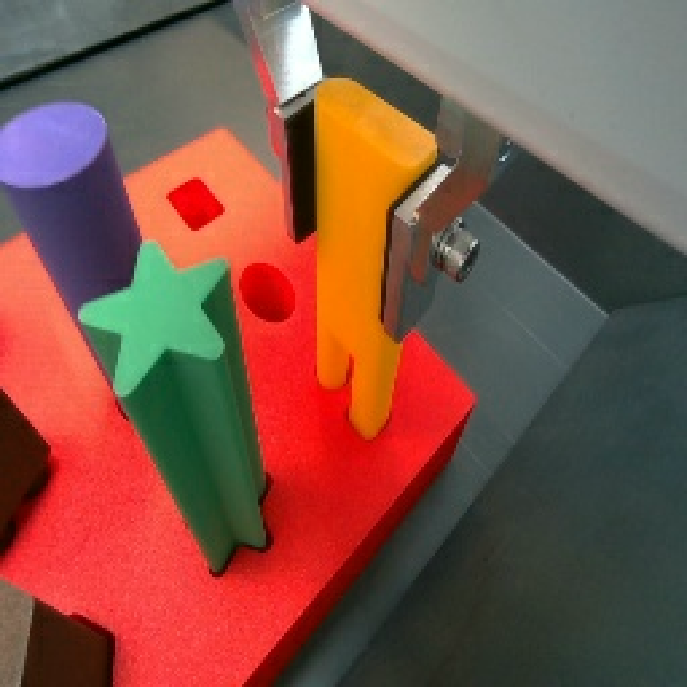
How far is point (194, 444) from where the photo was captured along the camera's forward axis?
12.0cm

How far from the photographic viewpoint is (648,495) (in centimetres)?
17.3

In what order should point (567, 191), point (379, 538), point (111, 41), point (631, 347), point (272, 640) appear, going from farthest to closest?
1. point (111, 41)
2. point (567, 191)
3. point (631, 347)
4. point (379, 538)
5. point (272, 640)

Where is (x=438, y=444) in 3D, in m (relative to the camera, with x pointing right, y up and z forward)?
(0.049, -0.036, 0.201)

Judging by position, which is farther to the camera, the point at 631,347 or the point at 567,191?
the point at 567,191

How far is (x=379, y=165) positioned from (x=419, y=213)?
18 mm

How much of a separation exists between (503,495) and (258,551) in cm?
13.1

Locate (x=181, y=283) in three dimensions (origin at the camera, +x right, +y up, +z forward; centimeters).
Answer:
(-3.9, 1.2, 10.6)

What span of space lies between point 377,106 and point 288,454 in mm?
121

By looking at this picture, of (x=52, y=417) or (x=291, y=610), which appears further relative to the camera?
(x=52, y=417)

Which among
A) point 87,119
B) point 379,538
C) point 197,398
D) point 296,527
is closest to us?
point 197,398

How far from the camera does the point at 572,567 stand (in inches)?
6.65

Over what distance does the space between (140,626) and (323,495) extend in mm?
81

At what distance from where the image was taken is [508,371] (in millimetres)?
278

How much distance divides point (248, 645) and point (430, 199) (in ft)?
0.45

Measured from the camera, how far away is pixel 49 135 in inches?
5.17

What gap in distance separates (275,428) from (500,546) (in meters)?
0.12

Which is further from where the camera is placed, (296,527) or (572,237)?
(572,237)

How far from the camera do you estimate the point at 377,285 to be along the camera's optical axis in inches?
5.54

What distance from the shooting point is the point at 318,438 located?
0.20 metres

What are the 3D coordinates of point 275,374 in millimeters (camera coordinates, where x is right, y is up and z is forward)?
(-31, -12, 214)

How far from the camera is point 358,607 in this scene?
21.0 centimetres

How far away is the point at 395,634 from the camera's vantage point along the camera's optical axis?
0.19 metres
